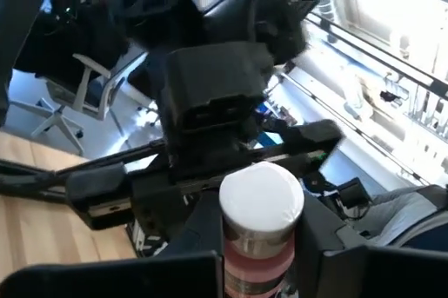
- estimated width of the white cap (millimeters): 27
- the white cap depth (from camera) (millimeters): 93
